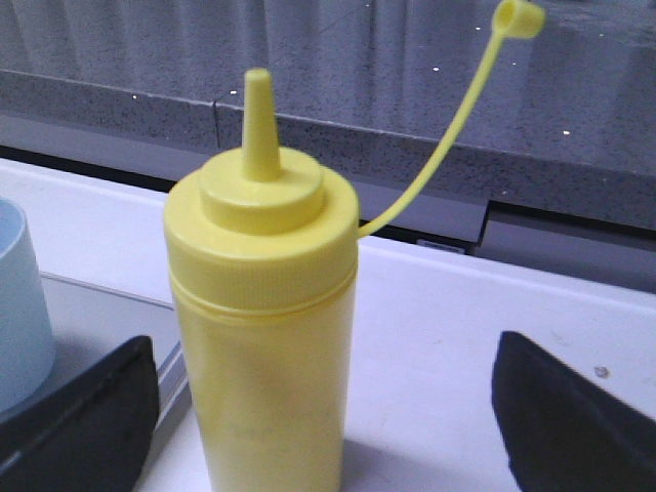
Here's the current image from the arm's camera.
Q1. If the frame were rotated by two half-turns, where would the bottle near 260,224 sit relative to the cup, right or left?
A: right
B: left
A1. A

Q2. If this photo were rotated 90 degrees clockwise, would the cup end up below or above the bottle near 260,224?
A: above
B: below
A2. A

